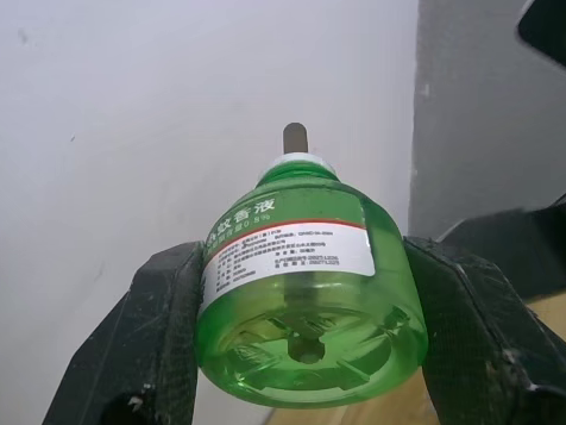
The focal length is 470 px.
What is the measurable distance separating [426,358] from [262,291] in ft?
0.112

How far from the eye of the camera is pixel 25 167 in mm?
169

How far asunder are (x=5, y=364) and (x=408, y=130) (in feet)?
2.034

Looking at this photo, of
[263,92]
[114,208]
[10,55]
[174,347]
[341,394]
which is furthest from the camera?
[263,92]

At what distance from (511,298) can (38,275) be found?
168mm

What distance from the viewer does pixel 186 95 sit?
249 mm

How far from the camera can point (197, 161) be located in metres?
0.263

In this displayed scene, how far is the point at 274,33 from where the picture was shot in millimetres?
325

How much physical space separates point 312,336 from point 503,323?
29 mm

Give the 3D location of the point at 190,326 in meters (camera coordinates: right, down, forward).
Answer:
(-0.016, 0.019, 0.079)

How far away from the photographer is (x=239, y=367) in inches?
3.32

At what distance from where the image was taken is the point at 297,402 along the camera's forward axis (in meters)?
0.091

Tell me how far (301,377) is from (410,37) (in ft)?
2.055

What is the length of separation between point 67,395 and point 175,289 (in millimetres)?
21

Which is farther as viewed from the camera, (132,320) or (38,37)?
(38,37)

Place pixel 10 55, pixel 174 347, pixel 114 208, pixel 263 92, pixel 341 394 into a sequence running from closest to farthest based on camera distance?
pixel 174 347, pixel 341 394, pixel 10 55, pixel 114 208, pixel 263 92

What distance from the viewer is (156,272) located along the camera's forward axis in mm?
78

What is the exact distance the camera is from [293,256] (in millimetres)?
76

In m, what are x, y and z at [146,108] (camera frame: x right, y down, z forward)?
(-0.066, -0.050, 0.224)

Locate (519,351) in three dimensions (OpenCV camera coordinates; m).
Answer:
(0.031, 0.018, 0.061)

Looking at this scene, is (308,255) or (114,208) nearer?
(308,255)

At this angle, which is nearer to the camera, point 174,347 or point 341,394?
point 174,347

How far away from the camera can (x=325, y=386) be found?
0.088 m
